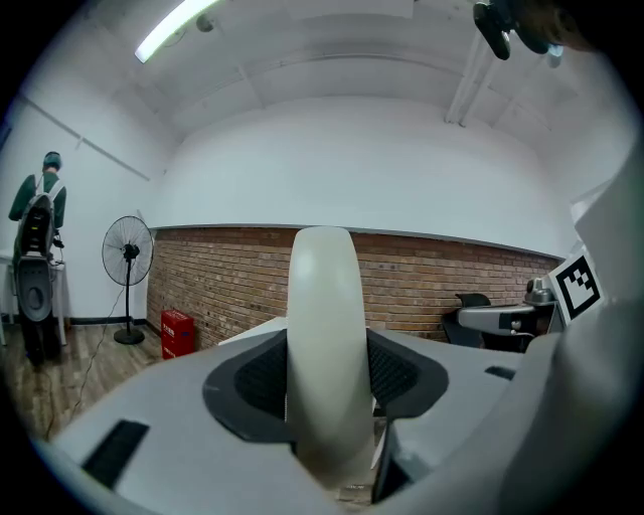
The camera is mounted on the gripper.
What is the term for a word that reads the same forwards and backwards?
Such a word is called a palindrome.
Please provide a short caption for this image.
Gripper view of a brick-walled workspace
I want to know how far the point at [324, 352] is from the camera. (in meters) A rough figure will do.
Somewhere near 0.09 m.
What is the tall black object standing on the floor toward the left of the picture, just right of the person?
A pedestal fan
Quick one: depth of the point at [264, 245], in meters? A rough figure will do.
The camera is 1.21 m from the point at [264, 245].
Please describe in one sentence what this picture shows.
A wide-angle view from a gripper shows a pale, rounded, upright object close to the camera, in a room with white upper walls, a low brick section, a pedestal fan and a person wearing equipment on their back.
